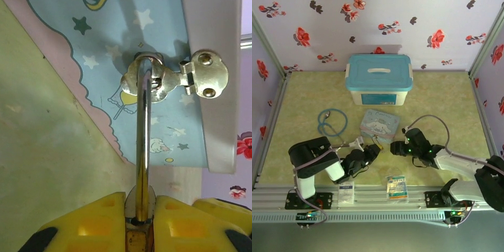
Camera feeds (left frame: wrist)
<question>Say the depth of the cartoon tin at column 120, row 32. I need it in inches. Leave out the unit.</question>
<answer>2.8</answer>
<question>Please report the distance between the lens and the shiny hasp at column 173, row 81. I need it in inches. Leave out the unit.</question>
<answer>3.1</answer>
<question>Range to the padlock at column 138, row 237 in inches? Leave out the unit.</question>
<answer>2.7</answer>
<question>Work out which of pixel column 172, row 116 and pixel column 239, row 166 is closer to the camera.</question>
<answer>pixel column 172, row 116</answer>
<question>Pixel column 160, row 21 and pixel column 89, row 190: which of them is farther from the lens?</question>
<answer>pixel column 89, row 190</answer>
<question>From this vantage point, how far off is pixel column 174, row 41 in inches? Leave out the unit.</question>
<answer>2.8</answer>
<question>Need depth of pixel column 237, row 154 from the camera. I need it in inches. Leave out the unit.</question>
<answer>24.9</answer>
